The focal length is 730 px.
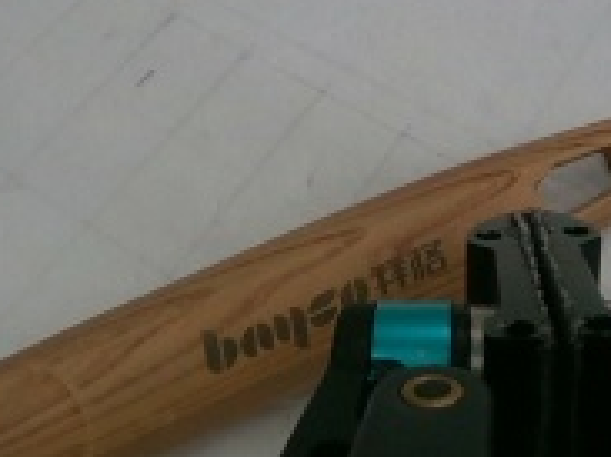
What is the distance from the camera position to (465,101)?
14.2 centimetres

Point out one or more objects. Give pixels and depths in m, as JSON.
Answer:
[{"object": "handle", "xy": [295, 325], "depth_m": 0.111}]

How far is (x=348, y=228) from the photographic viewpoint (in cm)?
11.6

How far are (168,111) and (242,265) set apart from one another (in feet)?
0.159

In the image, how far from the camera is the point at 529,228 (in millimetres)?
93

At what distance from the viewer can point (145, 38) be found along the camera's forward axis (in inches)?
6.29

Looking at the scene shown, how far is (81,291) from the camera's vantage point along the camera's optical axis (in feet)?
0.444

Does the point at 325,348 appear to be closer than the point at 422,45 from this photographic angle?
Yes

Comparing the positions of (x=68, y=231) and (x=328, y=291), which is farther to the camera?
(x=68, y=231)

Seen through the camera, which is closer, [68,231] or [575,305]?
[575,305]

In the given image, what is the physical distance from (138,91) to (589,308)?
108 millimetres

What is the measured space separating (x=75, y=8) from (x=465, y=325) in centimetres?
12.2

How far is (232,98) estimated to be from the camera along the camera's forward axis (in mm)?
150

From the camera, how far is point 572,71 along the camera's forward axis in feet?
0.466

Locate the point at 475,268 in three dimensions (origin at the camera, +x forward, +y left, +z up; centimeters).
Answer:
(9.3, -2.2, -0.5)

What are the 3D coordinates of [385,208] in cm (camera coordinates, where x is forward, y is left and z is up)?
(11.8, -1.3, 0.3)

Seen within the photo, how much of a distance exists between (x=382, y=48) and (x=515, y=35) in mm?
28

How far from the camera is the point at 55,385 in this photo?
0.351 ft
